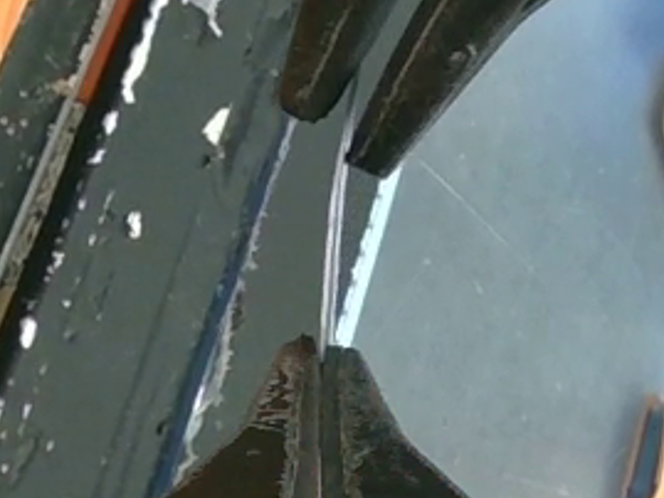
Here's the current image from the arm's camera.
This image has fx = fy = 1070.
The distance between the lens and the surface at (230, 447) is 102 millimetres.
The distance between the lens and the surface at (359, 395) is 117 millimetres.
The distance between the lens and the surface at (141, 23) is 288 millimetres.
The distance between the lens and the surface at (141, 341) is 290 millimetres.
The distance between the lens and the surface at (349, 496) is 90 millimetres.
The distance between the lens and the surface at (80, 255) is 273 millimetres.
